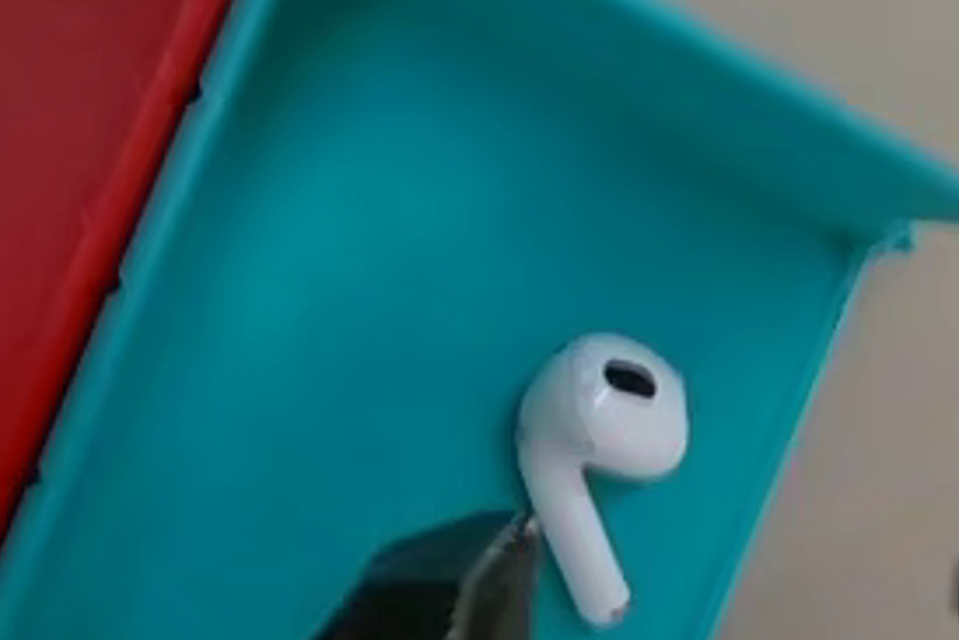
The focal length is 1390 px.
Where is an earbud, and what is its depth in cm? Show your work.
Position in the image: (603, 424)
Endpoints: (554, 557), (635, 344)
Size in pixels = √((635 − 554)² + (557 − 344)²) = 228 px
True size ≈ 2.4 cm
Distance = focal length × true size / size in pixels = 1390 × 2.4 / 228 = 14.6 cm
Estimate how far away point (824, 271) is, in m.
0.163
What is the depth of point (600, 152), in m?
0.152
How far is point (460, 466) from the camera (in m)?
0.151
